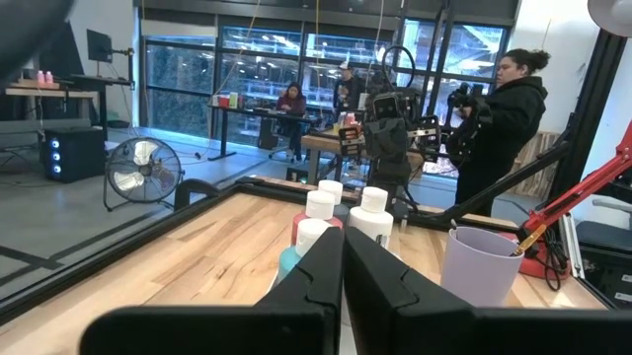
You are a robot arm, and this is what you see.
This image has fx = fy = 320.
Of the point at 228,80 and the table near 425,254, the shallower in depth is the table near 425,254.
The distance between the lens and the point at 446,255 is 36.8cm.
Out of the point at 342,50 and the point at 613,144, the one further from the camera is the point at 342,50.
